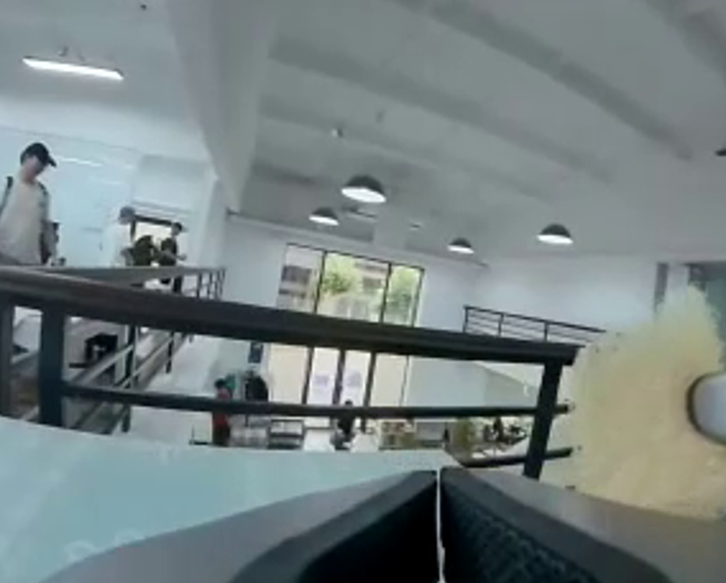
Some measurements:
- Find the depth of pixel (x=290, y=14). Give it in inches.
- Approx. 127.6 in
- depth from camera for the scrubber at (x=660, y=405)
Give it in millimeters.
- Approx. 119 mm
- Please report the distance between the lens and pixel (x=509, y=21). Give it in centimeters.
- Approx. 278.5 cm
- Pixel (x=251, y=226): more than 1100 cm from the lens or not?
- No
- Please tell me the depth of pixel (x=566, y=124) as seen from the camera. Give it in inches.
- Approx. 162.7 in
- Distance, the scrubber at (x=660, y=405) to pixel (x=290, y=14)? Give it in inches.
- Approx. 165.5 in
